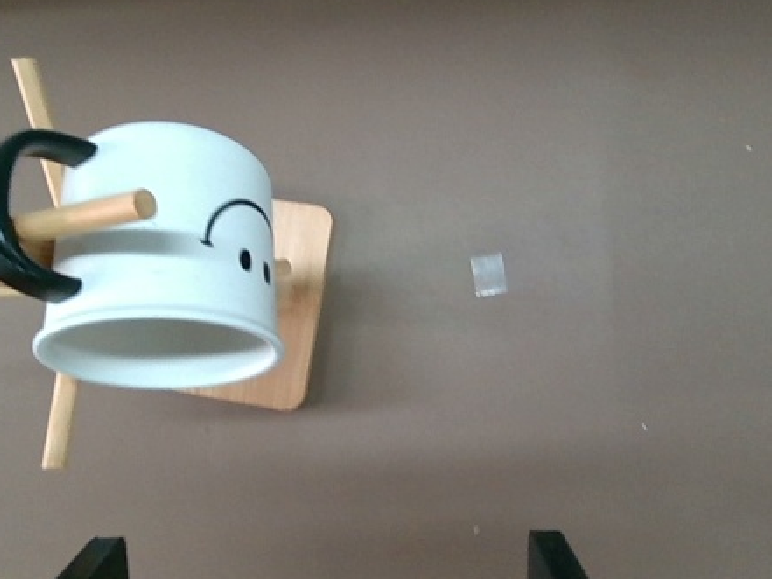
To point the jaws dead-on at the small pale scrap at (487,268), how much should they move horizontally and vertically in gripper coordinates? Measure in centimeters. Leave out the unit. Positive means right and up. 9.7, 4.9
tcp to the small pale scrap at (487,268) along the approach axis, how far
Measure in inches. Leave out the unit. 14.4
